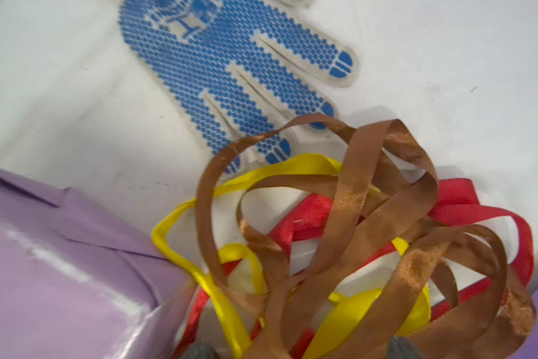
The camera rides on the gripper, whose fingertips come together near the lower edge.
Euclidean distance, fingertips → the brown ribbon, in millimeters?
Answer: My estimate: 129 millimetres.
Is the lilac box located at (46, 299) positioned to the left or right of the gripper in this frame?
Answer: I'm going with left.
If the gripper moves 60 millimetres in the direction it points, is it still short of the lilac box, or not? Reply YES or NO.
Answer: NO
